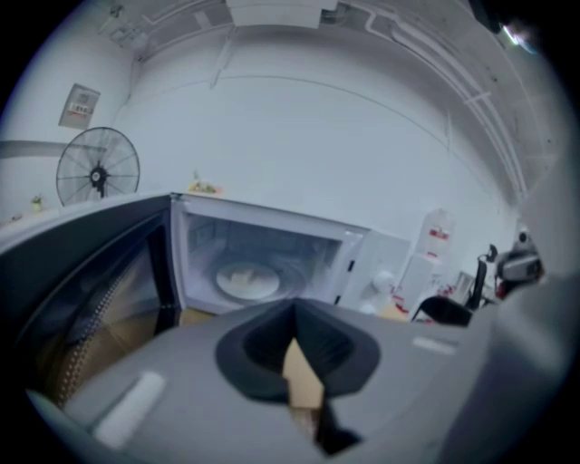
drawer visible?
No.
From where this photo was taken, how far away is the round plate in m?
Around 0.284 m.
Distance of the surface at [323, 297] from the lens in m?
Around 0.244 m.
